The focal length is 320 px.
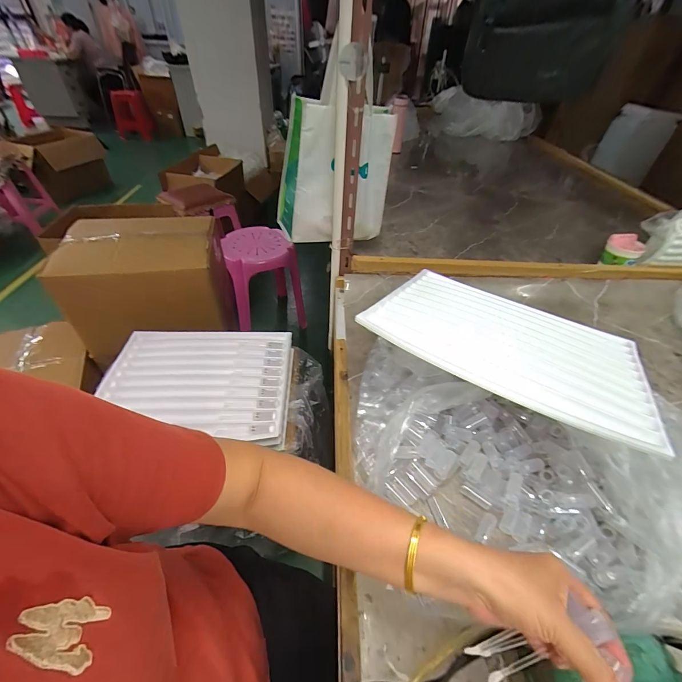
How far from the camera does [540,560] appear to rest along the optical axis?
267 mm

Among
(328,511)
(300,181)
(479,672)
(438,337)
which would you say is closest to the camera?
(328,511)

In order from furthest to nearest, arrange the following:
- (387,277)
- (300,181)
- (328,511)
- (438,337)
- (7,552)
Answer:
(387,277) → (300,181) → (438,337) → (328,511) → (7,552)

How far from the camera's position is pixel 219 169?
224.9cm

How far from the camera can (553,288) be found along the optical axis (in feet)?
2.64

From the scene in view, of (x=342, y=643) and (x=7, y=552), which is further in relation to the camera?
(x=342, y=643)

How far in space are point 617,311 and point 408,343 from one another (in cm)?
65.2

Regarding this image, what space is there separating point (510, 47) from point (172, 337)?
2.877 ft

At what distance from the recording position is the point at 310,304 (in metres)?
2.02

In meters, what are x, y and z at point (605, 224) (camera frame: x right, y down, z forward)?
(0.890, -0.392, 1.095)

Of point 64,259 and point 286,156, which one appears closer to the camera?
point 286,156

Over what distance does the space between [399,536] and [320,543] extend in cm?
7.3

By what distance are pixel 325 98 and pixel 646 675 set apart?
851 mm

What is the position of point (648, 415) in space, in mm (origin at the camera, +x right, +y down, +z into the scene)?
(373, 90, 394)

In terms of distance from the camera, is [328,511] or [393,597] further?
[393,597]

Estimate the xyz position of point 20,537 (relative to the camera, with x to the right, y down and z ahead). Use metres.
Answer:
(-0.154, 0.094, 0.156)

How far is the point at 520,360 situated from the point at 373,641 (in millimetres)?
382

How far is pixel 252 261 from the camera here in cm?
137.6

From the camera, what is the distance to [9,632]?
0.477 ft

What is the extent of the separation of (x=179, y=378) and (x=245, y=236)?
96.5 centimetres

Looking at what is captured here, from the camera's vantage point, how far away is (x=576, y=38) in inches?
17.17

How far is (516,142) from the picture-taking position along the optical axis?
175.7cm

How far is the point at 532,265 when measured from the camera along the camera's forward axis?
811 mm
